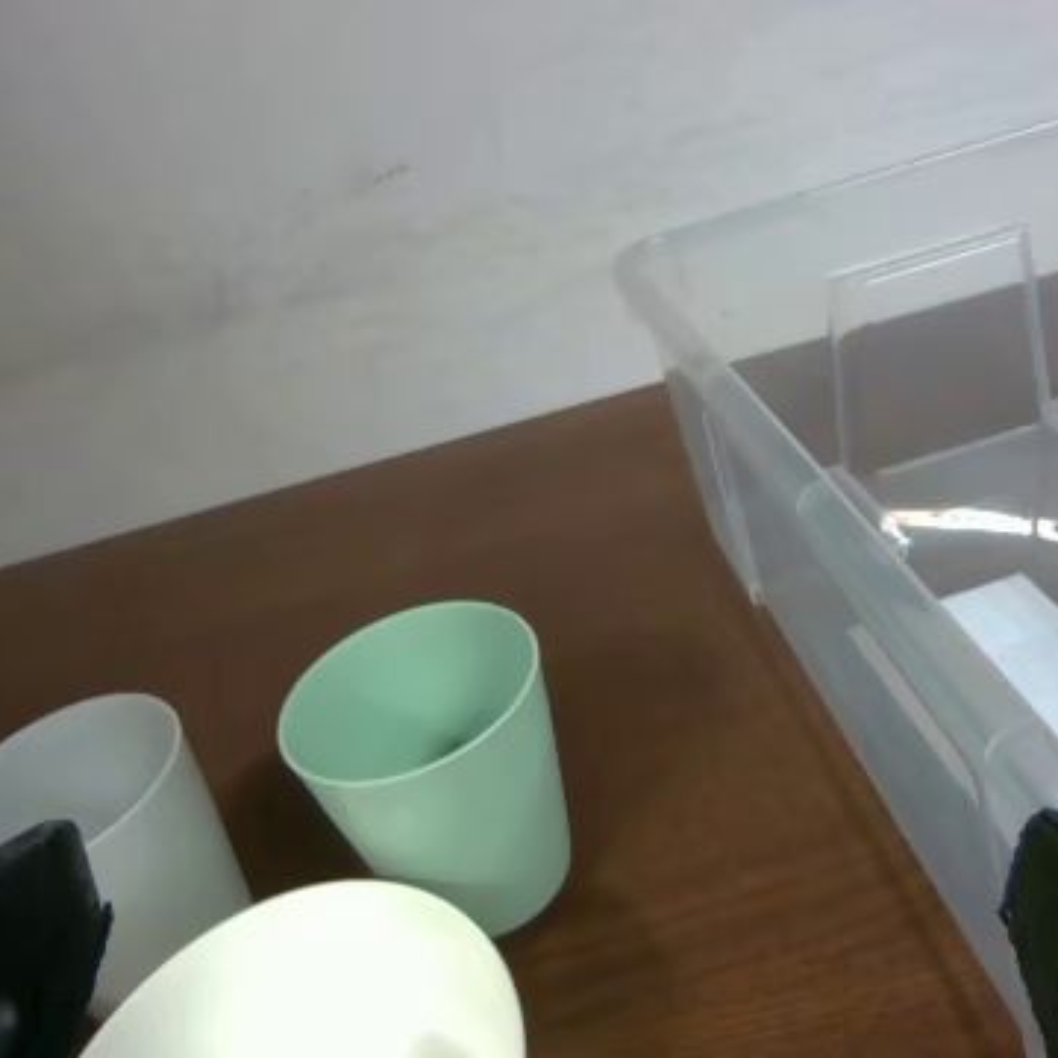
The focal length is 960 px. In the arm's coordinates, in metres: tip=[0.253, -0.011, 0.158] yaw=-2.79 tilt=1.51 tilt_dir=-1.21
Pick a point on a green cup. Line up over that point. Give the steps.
Green cup: pixel (415, 715)
Where the gripper would land: below the image
Gap right in the image: about -0.079 m
Gap up in the image: about 0.179 m
Image right, in the arm's axes = (cos(yaw), sin(yaw)) = (cos(-2.79), sin(-2.79)) = (-0.939, -0.344)
Image up, in the arm's axes = (-sin(yaw), cos(yaw)) = (0.344, -0.939)
Move = gap right * image right + gap up * image up = -0.079 * (-0.939, -0.344) + 0.179 * (0.344, -0.939) = (0.136, -0.141) m
Goal = tip + move = (0.253, -0.011) + (0.136, -0.141) = (0.389, -0.152) m
Distance to move = sqrt(0.136^2 + (-0.141)^2) = 0.196 m
Lined up to begin with (within 0.02 m)? 0.196 >= 0.02, so no
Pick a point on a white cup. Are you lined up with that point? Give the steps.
White cup: pixel (95, 765)
Where the gripper would land: below the image
Gap right in the image: about -0.186 m
Gap up in the image: about 0.169 m
Image right, in the arm's axes = (cos(yaw), sin(yaw)) = (cos(-2.79), sin(-2.79)) = (-0.939, -0.344)
Image up, in the arm's axes = (-sin(yaw), cos(yaw)) = (0.344, -0.939)
Move = gap right * image right + gap up * image up = -0.186 * (-0.939, -0.344) + 0.169 * (0.344, -0.939) = (0.233, -0.095) m
Goal = tip + move = (0.253, -0.011) + (0.233, -0.095) = (0.486, -0.106) m
Distance to move = sqrt(0.233^2 + (-0.095)^2) = 0.252 m
Lined up (within 0.02 m)? 0.252 >= 0.02, so no
